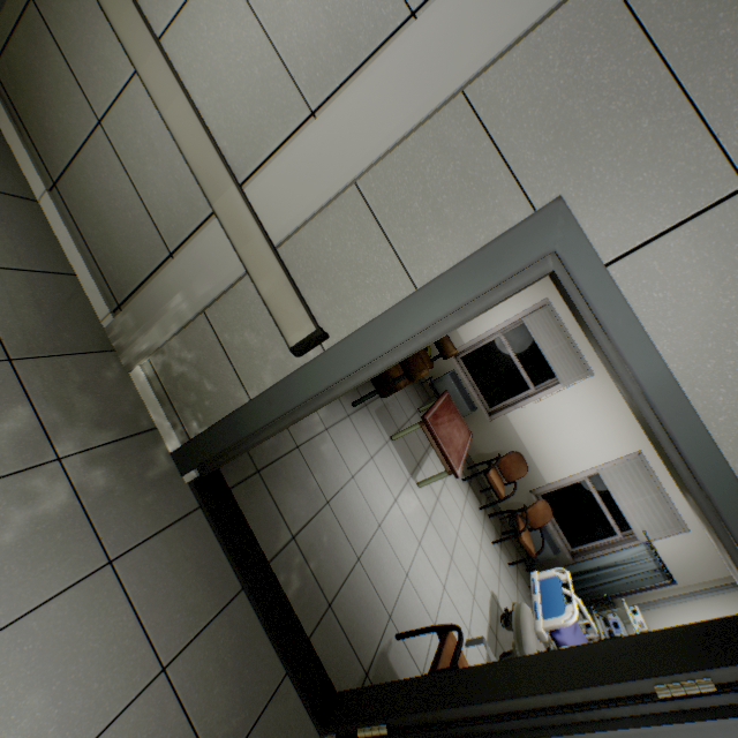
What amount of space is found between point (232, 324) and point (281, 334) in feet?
1.07

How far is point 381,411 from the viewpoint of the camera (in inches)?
182

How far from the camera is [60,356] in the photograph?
1828 mm

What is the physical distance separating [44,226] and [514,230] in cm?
252

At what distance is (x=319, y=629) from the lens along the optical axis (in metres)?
2.29

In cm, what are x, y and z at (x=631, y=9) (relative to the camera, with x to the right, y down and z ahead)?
(79, -109, 112)

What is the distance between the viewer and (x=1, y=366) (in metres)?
1.61

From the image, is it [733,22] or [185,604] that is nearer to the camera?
[733,22]

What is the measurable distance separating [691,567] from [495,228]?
7.03 metres

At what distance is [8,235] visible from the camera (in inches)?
75.2

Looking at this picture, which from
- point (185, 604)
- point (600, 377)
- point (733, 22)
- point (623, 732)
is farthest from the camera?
point (600, 377)

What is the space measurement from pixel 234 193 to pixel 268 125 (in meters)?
0.32

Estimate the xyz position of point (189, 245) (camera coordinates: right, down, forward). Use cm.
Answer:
(-87, -60, 180)

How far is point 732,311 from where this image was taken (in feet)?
3.70

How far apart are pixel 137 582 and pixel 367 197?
193 cm

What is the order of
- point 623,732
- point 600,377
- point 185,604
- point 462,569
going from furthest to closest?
point 600,377
point 462,569
point 185,604
point 623,732

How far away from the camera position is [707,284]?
3.74ft

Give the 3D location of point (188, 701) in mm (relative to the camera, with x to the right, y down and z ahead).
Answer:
(-767, 1414, 1568)

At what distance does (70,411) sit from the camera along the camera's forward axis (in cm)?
175

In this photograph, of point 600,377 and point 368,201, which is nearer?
point 368,201

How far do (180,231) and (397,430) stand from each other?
350cm

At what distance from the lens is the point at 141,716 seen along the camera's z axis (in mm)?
1424

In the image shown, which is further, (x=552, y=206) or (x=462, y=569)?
(x=462, y=569)
